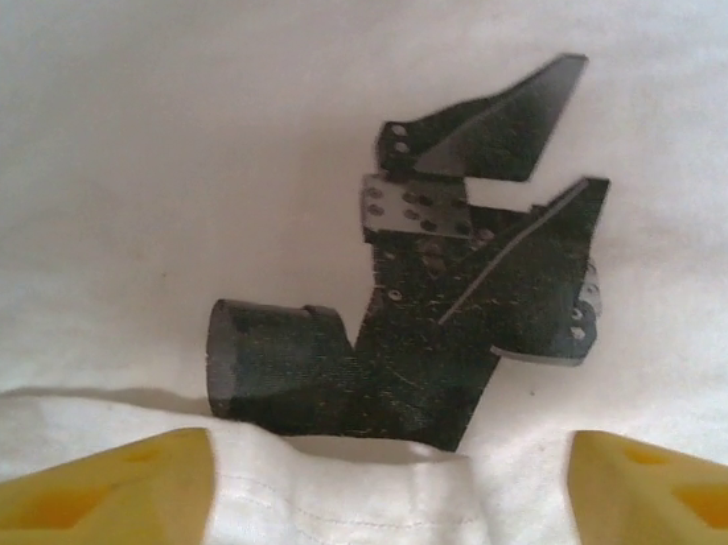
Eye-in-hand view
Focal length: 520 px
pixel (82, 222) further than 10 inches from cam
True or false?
false
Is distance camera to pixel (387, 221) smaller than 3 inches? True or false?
false
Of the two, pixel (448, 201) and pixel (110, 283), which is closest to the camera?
pixel (448, 201)
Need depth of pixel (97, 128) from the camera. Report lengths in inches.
6.3 inches
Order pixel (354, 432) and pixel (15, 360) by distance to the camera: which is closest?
pixel (354, 432)
